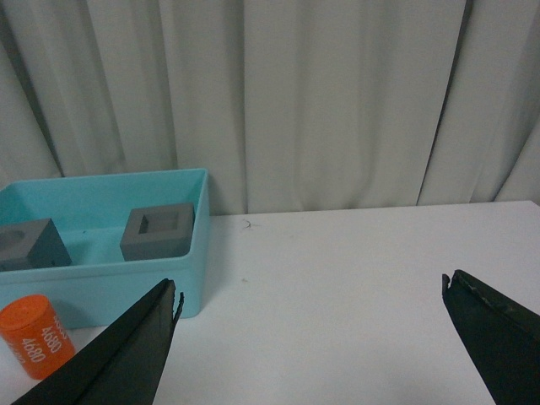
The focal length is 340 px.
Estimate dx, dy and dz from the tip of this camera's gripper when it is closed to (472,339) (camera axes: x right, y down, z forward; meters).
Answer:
(0.046, 0.013, -0.011)

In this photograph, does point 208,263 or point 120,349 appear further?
point 208,263

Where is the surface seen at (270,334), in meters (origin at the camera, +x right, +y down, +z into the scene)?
(0.000, 0.153, 0.402)

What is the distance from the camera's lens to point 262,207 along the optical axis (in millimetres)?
625

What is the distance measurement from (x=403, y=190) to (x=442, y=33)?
26.4 centimetres

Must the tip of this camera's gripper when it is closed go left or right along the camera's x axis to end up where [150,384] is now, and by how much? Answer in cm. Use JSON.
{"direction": "left", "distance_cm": 3.8}

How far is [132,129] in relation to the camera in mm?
524

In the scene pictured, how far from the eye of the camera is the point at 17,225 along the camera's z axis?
458 millimetres

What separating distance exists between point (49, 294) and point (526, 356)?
430 mm

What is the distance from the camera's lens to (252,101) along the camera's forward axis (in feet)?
1.631

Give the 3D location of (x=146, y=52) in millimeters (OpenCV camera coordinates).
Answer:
(-174, -216, 467)

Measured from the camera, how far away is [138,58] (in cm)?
46.7

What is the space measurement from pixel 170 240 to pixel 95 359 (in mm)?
368

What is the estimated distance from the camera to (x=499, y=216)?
60.5cm

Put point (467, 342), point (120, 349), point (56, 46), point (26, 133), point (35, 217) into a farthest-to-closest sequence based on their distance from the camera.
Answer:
point (35, 217), point (26, 133), point (56, 46), point (467, 342), point (120, 349)

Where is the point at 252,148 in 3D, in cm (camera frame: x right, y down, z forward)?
(-2.9, -9.3, 54.6)

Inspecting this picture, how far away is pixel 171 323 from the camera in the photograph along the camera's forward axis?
3.92 inches

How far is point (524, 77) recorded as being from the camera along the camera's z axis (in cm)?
51.3

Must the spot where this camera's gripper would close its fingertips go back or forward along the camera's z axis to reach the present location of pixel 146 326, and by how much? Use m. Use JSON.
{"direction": "back", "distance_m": 0.020}

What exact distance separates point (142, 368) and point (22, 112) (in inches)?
22.66

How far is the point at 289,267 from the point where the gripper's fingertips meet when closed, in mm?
407

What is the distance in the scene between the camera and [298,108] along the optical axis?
0.517 metres

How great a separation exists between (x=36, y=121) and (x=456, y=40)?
0.640 m

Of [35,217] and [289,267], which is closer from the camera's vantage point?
[289,267]

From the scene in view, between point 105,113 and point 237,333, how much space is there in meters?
0.387

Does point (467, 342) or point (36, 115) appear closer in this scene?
point (467, 342)

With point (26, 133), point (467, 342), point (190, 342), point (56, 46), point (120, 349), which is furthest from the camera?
point (26, 133)
